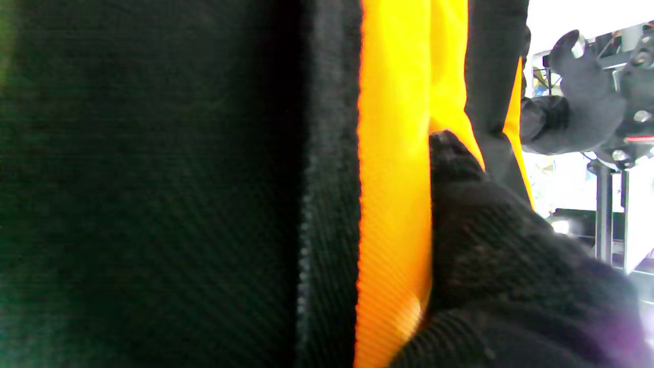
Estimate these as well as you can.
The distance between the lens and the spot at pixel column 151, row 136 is 6.9 cm.
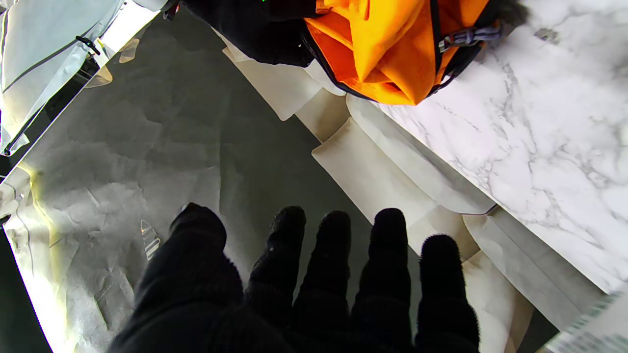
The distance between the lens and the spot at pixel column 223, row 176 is 72.8 cm.
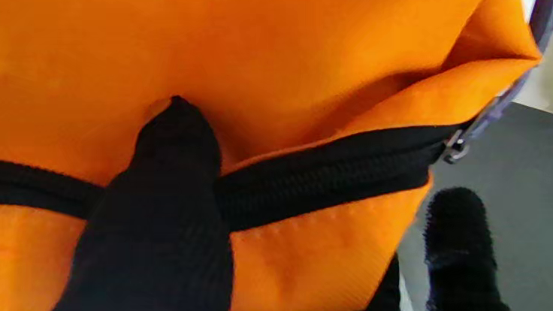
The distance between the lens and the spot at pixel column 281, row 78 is 10.1 cm.
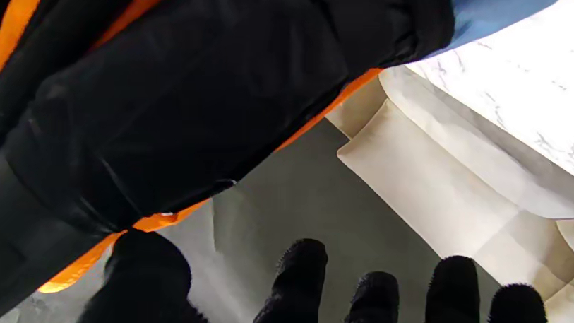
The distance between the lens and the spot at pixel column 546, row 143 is 36.3 cm.
